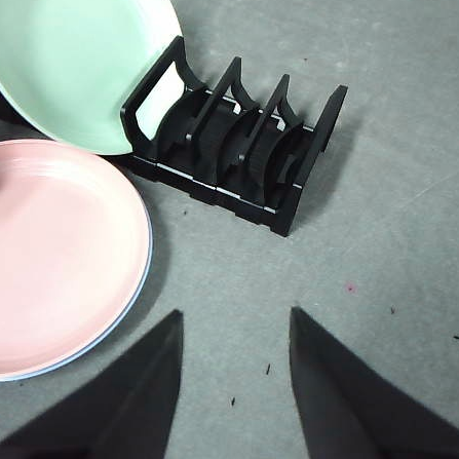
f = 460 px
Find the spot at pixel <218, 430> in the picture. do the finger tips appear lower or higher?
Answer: higher
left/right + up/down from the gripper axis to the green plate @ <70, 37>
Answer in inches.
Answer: left by 6 and up by 3
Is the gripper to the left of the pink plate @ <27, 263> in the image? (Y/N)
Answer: N
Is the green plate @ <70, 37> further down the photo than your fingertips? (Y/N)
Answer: N
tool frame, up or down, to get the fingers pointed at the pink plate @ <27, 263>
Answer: down
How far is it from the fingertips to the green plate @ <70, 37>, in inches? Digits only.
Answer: 14
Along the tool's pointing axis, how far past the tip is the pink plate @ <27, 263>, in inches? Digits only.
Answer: 9
